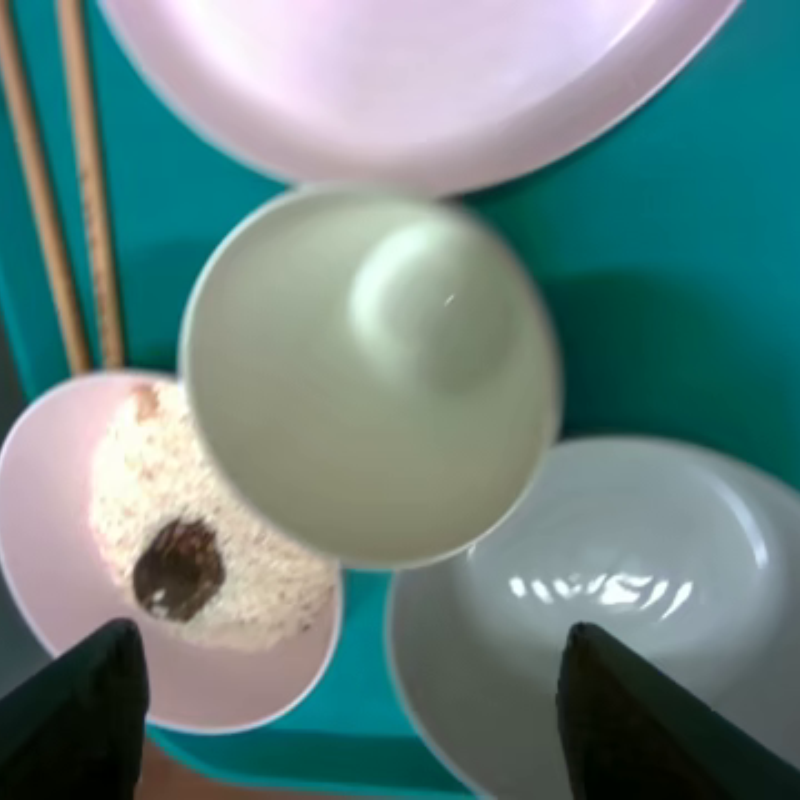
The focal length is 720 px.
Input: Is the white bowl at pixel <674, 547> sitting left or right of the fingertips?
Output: right
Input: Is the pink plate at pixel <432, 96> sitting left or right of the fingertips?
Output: right
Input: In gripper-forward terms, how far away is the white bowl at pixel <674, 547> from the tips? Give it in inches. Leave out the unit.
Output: 4.1
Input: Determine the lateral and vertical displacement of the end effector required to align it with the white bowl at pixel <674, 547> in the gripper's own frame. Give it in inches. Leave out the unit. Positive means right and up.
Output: (3.8, -2.3)
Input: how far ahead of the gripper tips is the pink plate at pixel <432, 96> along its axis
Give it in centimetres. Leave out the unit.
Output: 14.5
